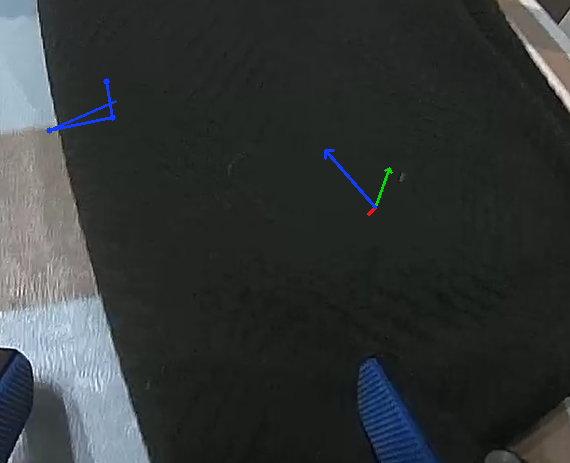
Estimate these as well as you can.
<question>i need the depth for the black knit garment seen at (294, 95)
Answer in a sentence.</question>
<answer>Looking through the camera, the black knit garment seen at (294, 95) is about 0.193 metres away.</answer>
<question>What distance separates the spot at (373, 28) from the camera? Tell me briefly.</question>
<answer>The spot at (373, 28) sits 0.242 metres from the camera.</answer>
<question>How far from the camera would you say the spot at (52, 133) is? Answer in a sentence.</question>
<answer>The estimated depth of the spot at (52, 133) from the camera is 0.181 metres.</answer>
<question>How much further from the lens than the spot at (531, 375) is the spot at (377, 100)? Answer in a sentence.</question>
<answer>Compared with the spot at (531, 375), the spot at (377, 100) is farther from the lens by 0.036 metres.</answer>
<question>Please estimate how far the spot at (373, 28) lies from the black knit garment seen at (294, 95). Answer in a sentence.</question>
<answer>The distance separating the spot at (373, 28) and the black knit garment seen at (294, 95) is roughly 0.081 metres.</answer>
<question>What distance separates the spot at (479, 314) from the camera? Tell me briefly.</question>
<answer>The scene depth at the spot at (479, 314) is 0.178 metres.</answer>
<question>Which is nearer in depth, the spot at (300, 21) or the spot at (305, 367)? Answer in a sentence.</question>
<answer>The nearer to the camera, of the spot at (300, 21) and the spot at (305, 367), is the spot at (305, 367).</answer>
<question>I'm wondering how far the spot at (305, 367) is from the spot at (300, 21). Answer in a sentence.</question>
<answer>Measured point to point, the spot at (300, 21) and the spot at (305, 367) are 0.155 metres apart.</answer>
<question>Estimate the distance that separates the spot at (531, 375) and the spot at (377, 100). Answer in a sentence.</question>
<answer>The segment joining the spot at (531, 375) and the spot at (377, 100) has a length of 0.126 metres.</answer>
